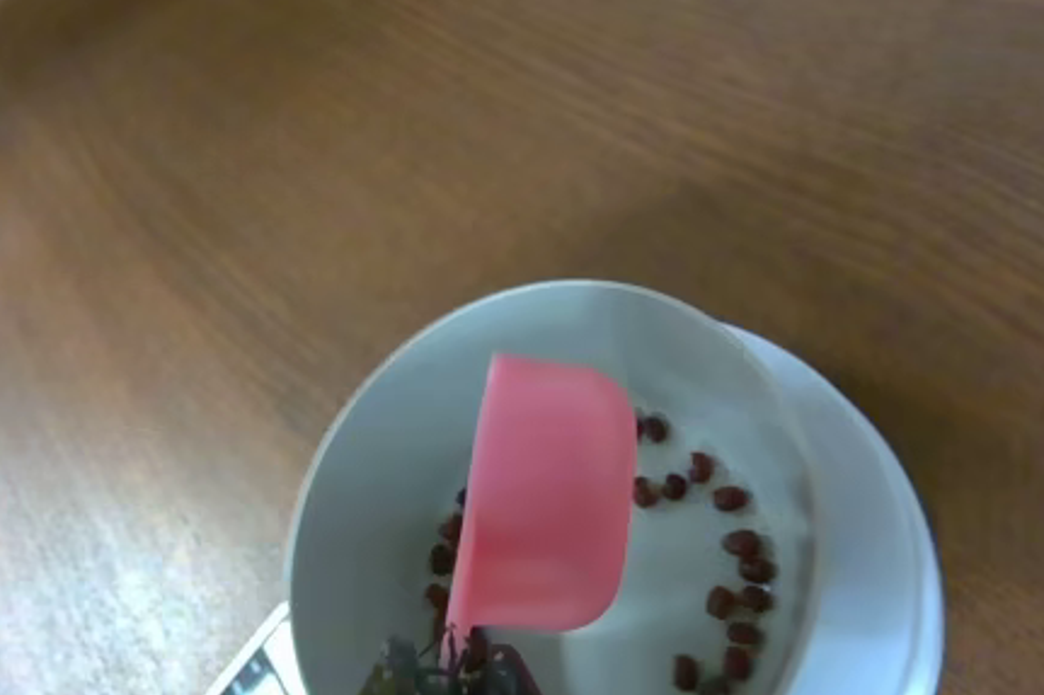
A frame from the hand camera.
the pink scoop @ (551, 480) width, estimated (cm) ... 2.2
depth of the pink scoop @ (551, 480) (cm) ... 10.5
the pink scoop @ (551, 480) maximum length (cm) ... 3.7
